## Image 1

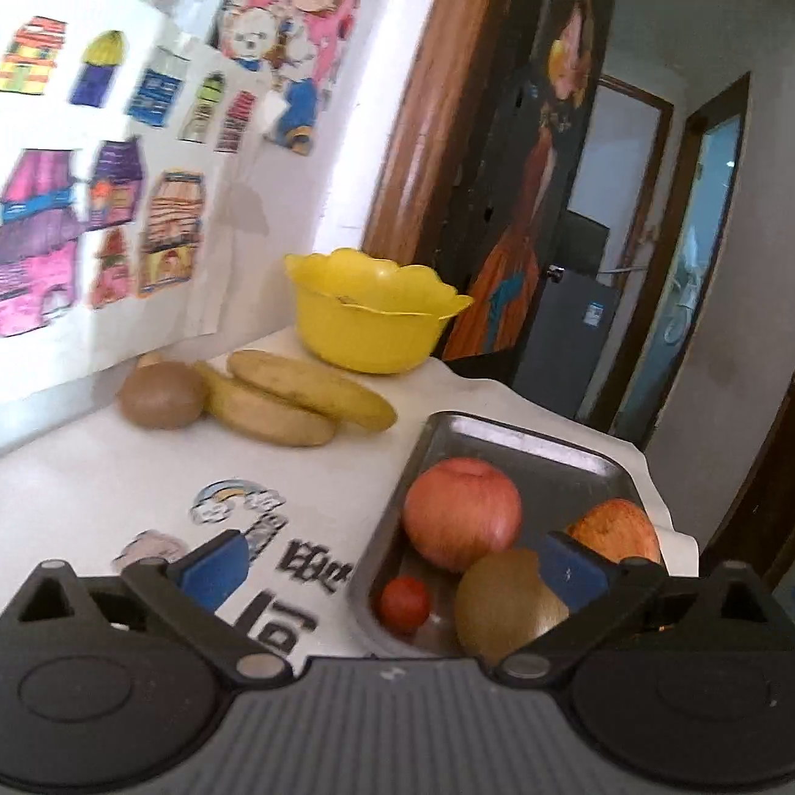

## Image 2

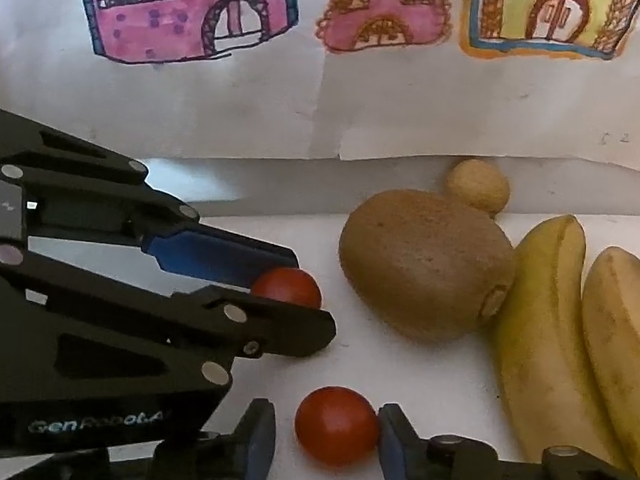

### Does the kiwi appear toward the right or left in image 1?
left

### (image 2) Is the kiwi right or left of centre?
right

